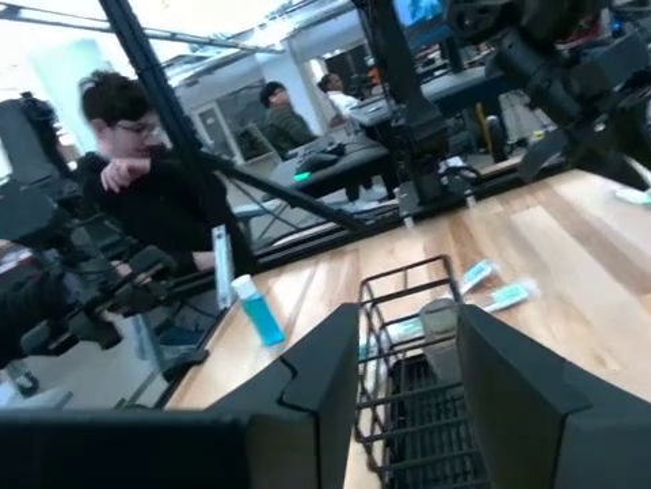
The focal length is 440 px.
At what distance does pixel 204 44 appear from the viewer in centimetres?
442.0

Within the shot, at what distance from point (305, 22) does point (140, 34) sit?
4.091 m

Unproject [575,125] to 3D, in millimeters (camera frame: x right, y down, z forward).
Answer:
(240, -114, 399)

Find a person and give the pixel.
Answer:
[136,150]

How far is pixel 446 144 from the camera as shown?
0.704 m

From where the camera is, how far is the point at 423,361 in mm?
384

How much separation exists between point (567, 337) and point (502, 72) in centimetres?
28.1

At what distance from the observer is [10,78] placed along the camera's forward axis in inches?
156.39

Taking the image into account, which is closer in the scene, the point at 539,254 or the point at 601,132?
the point at 601,132

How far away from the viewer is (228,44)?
4436mm

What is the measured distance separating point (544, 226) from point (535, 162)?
16.9 centimetres

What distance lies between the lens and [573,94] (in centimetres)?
40.1

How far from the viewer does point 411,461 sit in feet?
0.912

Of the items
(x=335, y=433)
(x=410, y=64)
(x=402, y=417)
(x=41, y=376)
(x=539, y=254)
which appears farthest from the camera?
(x=41, y=376)

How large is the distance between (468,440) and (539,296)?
18.3cm

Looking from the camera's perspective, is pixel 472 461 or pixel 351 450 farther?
pixel 351 450

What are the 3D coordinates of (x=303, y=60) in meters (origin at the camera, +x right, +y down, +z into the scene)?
(-0.208, -1.812, 4.375)

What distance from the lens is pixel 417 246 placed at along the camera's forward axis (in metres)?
0.649
